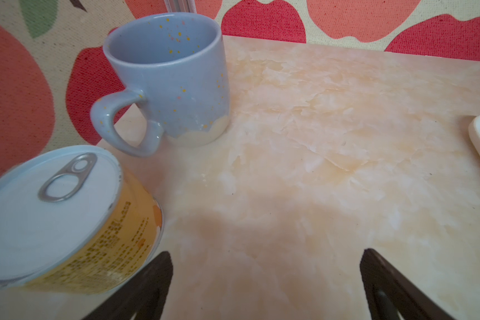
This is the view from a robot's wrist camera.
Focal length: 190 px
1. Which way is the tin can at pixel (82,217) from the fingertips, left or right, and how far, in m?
Left 0.098 m
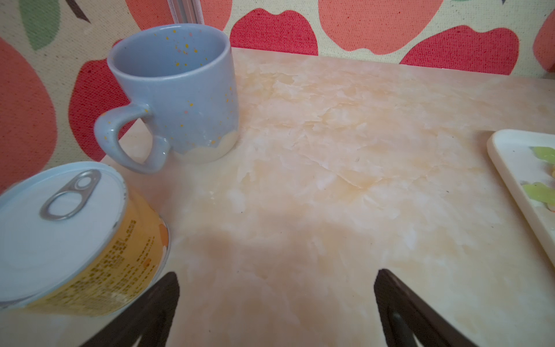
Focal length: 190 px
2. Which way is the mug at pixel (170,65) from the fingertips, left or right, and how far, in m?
Left 0.102 m
